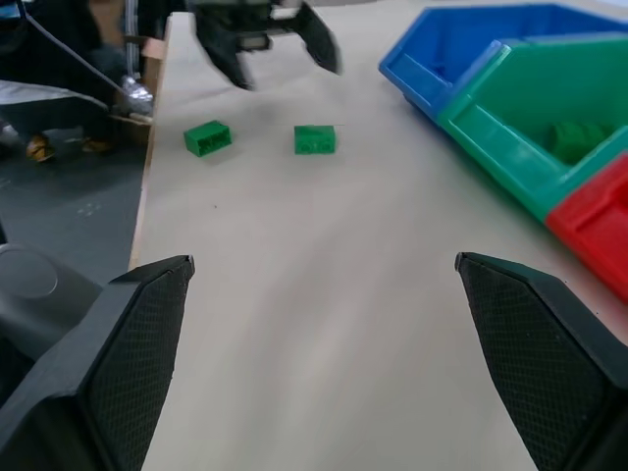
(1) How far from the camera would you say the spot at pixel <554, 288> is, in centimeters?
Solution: 7.3 cm
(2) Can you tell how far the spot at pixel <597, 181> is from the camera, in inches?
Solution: 7.3 in
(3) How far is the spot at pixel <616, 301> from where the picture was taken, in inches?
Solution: 7.5 in
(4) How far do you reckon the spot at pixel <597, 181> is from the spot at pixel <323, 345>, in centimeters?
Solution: 15.4 cm
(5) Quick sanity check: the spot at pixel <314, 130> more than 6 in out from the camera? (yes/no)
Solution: yes
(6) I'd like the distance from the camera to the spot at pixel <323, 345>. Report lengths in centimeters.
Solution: 17.6 cm
